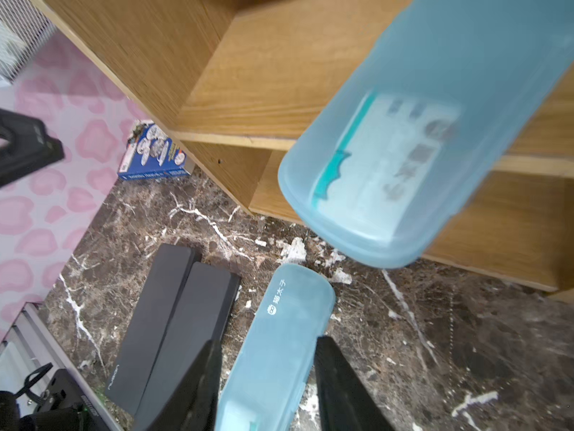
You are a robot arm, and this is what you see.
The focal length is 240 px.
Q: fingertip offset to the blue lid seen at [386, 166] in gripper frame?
5.0 cm right, 6.0 cm up, 3.5 cm forward
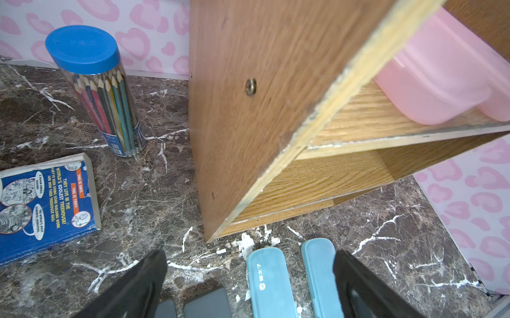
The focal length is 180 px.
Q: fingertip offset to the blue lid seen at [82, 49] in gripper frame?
19.4 cm left, 10.1 cm up, 17.7 cm forward
